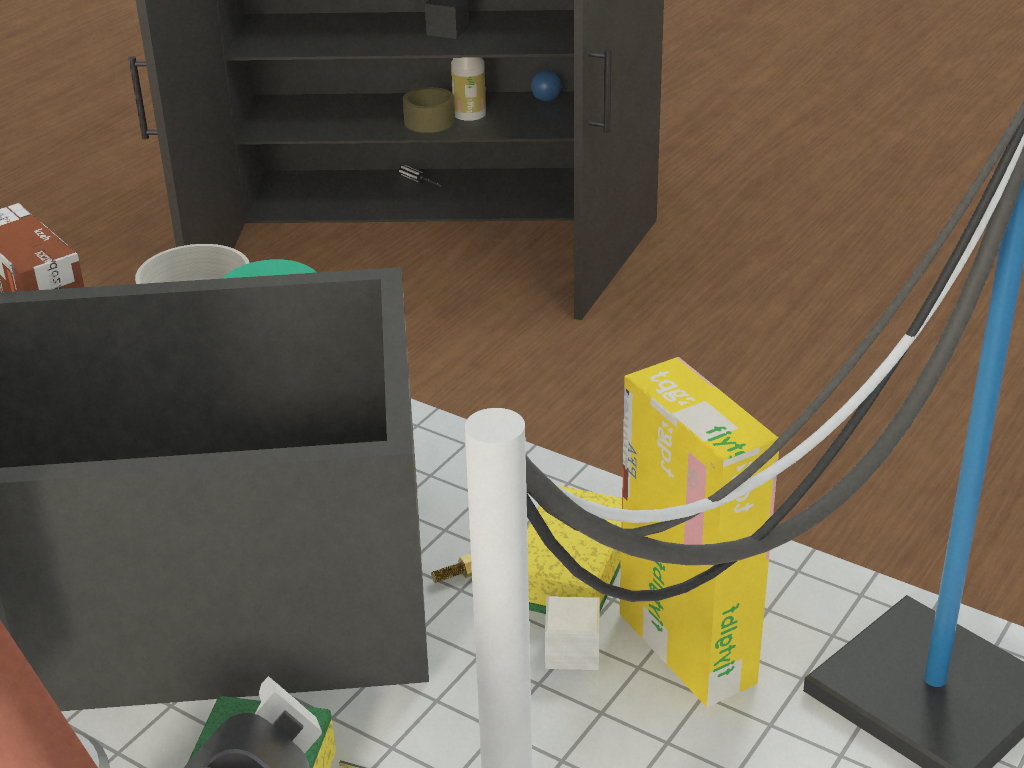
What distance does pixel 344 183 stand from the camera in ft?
10.068

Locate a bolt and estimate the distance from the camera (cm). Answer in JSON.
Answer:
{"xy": [454, 570], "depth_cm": 100.7}

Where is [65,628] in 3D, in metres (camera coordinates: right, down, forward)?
(-0.252, 0.138, 0.888)

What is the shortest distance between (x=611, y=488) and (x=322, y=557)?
275 millimetres

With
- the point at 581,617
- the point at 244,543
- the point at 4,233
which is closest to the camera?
the point at 244,543

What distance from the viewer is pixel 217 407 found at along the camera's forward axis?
1.037 metres

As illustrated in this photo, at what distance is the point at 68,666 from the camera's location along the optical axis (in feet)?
2.967

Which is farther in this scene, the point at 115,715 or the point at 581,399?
the point at 581,399

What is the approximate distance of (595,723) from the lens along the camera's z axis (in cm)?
90.6

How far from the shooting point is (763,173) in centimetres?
307.5

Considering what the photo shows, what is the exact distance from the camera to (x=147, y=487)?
838mm

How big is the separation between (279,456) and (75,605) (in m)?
0.152

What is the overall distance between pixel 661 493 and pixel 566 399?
157.1cm

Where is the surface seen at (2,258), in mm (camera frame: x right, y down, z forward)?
(-326, -80, 1004)

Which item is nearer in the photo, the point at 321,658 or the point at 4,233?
the point at 321,658

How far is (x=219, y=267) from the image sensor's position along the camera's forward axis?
1195mm

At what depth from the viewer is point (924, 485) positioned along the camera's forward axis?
7.400 ft

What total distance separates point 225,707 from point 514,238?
2.061m

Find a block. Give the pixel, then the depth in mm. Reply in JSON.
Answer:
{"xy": [572, 633], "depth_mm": 924}
